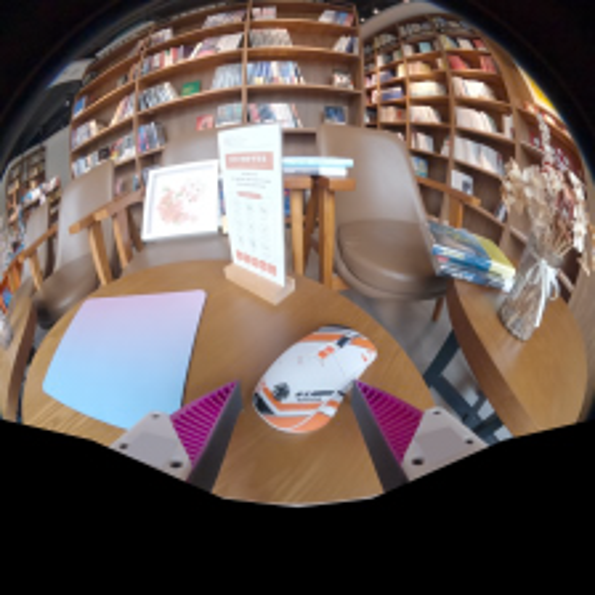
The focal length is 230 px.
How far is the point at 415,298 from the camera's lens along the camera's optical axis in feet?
1.872

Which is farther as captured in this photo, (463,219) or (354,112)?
(463,219)

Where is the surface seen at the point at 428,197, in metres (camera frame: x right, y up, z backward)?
(1.565, 1.176, -2.267)

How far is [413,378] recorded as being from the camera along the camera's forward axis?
20.5 centimetres

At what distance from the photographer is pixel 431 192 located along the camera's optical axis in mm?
2196

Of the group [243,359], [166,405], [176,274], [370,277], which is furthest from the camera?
[370,277]

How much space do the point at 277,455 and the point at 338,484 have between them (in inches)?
2.15

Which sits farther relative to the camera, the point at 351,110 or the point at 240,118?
the point at 351,110

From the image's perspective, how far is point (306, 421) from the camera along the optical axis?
6.43 inches

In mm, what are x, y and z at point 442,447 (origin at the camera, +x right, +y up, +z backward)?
(58, -61, -64)

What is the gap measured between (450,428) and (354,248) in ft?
1.959

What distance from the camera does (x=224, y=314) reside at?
0.906ft

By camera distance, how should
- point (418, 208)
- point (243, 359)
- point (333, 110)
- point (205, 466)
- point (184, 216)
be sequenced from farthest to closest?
point (333, 110) → point (418, 208) → point (184, 216) → point (243, 359) → point (205, 466)

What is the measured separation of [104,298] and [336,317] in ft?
1.229

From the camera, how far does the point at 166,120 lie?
4.053ft

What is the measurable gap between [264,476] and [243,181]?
0.293 m

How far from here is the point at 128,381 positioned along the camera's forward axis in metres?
0.186

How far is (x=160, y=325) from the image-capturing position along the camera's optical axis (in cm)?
25.5

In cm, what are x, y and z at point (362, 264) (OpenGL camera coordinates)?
(16.7, 8.3, -58.0)

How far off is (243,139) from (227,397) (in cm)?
24.7

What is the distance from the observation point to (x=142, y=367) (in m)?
0.203

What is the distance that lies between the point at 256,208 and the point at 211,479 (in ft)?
0.839

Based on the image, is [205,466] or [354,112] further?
[354,112]
